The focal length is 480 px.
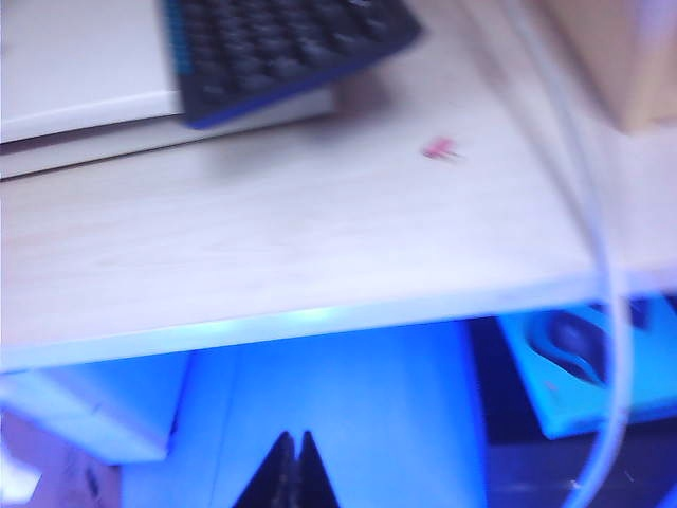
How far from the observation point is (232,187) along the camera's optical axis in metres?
0.329

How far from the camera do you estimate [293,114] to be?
0.349 meters

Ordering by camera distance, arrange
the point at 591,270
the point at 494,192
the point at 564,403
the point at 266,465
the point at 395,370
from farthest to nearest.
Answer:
the point at 395,370
the point at 564,403
the point at 494,192
the point at 591,270
the point at 266,465

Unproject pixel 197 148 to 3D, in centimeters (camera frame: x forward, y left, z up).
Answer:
(36.9, 11.3, 7.9)

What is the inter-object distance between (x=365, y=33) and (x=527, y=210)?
13.1cm

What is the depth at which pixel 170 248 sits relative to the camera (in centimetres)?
30.5

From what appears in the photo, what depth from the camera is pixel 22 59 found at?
16.41 inches

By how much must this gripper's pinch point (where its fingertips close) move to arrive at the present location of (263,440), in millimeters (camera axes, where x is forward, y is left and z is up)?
(877, 154, -342)

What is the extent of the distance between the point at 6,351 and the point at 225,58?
0.708ft

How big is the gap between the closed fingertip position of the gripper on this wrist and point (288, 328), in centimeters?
16.7

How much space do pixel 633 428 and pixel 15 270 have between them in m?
0.534

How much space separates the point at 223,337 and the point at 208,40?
0.183 m

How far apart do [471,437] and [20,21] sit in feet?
2.953

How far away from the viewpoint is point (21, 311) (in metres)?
0.298

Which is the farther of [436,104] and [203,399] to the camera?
[203,399]

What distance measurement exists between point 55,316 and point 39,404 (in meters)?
0.623

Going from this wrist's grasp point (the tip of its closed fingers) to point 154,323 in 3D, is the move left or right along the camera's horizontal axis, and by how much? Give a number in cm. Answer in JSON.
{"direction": "left", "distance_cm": 9.7}

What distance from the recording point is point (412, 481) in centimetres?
86.3

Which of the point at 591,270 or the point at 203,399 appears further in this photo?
the point at 203,399

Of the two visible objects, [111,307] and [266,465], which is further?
[111,307]

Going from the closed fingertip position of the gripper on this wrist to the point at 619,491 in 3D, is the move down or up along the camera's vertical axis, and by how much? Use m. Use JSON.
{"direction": "down", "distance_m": 0.234}

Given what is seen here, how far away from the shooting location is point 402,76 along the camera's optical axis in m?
0.369

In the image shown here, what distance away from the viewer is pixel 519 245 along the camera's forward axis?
0.813 ft

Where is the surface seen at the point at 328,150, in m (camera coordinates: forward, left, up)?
(0.332, 0.011, 0.070)

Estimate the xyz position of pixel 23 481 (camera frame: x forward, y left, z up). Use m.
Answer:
(0.762, 0.510, -0.364)

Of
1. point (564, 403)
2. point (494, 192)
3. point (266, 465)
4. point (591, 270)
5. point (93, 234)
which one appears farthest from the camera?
point (564, 403)

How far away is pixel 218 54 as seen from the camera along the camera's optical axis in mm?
289
